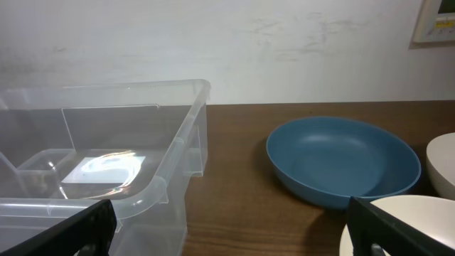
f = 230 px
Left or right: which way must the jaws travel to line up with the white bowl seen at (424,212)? Right!
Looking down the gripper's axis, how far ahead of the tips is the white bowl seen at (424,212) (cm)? Approximately 11.1 cm.
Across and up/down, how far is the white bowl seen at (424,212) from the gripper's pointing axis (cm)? Right: 20.8 cm and down: 11.0 cm.
